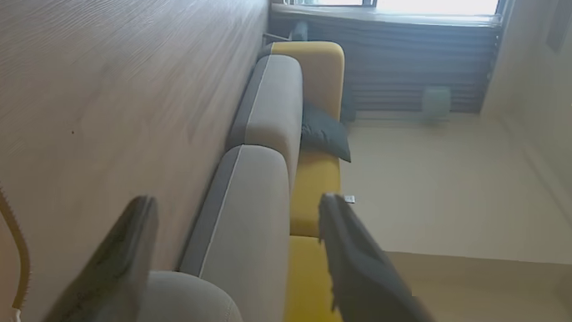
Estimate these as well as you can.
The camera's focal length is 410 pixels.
Prompt: Tell me if the spot at pixel (441, 37) is farther away than the spot at pixel (437, 278).
Response: Yes.

Prompt: How far do you reckon the spot at pixel (437, 278) is from the spot at pixel (324, 48)? Answer in a sentence.
Response: Taking depth into account, the spot at pixel (437, 278) and the spot at pixel (324, 48) are 180 centimeters apart.

Prompt: From where this photo was taken, how far away is the spot at pixel (139, 149)? Answer in a sentence.
Response: In this image, the depth of the spot at pixel (139, 149) is roughly 108 centimeters.

Prompt: Depth estimate for the spot at pixel (482, 49), please. Answer in a sentence.
Response: The spot at pixel (482, 49) appears at a camera distance of 394 centimeters.

Prompt: The spot at pixel (381, 88) is it farther from camera than the spot at pixel (324, 48)?
Response: Yes.

Prompt: What distance separates the spot at pixel (324, 125) from the camera? Answer in a sentence.
Response: The estimated depth of the spot at pixel (324, 125) from the camera is 302 centimeters.

